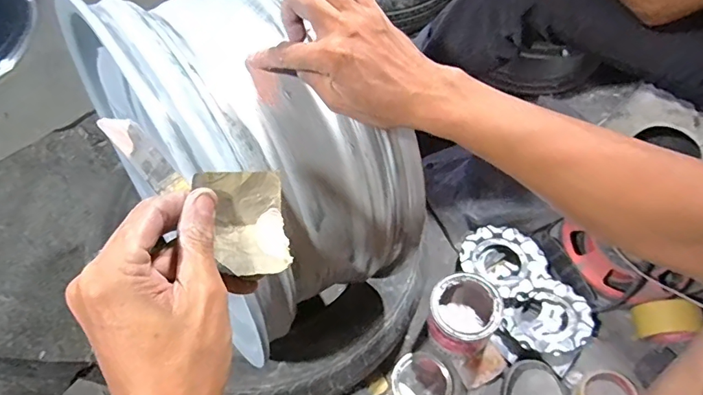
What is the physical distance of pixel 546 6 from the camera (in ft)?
2.013

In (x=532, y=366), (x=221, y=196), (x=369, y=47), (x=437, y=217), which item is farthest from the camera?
(x=437, y=217)

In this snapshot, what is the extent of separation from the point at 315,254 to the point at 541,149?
0.758 ft

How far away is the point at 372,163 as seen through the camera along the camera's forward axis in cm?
45.1

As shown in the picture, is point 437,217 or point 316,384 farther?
point 437,217

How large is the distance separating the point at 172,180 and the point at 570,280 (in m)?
0.735

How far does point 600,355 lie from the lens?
0.782 metres

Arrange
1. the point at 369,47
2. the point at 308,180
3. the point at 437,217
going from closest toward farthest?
the point at 369,47
the point at 308,180
the point at 437,217

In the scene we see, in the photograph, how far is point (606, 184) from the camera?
0.343 metres

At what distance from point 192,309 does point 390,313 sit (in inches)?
18.09

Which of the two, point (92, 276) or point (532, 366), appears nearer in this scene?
point (92, 276)

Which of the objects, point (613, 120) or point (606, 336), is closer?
point (606, 336)

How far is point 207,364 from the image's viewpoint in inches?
8.43

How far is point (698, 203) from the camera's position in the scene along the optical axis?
32.1 centimetres

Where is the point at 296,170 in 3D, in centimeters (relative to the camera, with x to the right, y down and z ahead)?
(-5.2, -2.4, 42.4)

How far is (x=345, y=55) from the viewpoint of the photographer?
359 millimetres

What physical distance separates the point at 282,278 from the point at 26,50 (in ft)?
3.843

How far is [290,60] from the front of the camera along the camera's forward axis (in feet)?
1.245

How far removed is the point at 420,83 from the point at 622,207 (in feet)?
0.564

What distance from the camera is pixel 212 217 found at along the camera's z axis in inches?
10.30

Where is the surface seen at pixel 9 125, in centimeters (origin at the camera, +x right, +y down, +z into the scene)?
(-78.0, -16.3, 100.8)

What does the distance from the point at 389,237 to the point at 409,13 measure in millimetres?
716

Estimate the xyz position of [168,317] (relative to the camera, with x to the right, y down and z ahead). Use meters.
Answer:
(-0.089, 0.058, 0.215)
